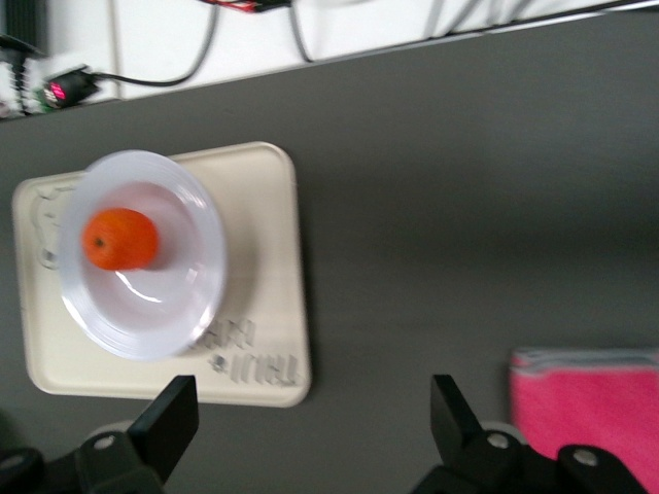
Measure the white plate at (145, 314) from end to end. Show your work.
Physical size ≈ 23.5 cm
Edges: (142, 151), (142, 359)
Apparent size = 359 - 151 = 208 px
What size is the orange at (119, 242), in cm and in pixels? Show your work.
Physical size ≈ 6.5 cm
Edges: (119, 208), (119, 270)
Apparent size = 270 - 208 = 62 px
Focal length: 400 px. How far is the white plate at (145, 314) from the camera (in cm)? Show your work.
Distance = focal length * physical size / apparent size = 400 * 23.5 / 208 = 45.2 cm
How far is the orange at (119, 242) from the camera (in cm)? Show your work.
Distance = focal length * physical size / apparent size = 400 * 6.5 / 62 = 41.9 cm
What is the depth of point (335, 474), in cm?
40.4
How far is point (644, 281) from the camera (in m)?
0.320
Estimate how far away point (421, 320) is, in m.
0.373
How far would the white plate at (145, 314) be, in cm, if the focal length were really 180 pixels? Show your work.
Distance = focal length * physical size / apparent size = 180 * 23.5 / 208 = 20.3 cm
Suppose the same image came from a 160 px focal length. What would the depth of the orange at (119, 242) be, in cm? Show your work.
Distance = focal length * physical size / apparent size = 160 * 6.5 / 62 = 16.8 cm
